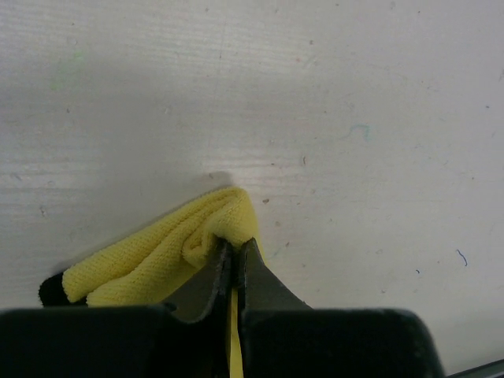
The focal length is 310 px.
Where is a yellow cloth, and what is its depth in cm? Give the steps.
Location: (142, 268)
Edges: (87, 296), (253, 211)
Span in the image = √((253 − 87)² + (296 − 211)²) = 186 px
Physical span ≈ 8.3 cm
Distance from the camera = focal length × physical span / span in the image = 310 × 8.3 / 186 = 13.8 cm
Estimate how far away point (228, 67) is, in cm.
13.5
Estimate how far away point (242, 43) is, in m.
0.13
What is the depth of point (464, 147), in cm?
19.9
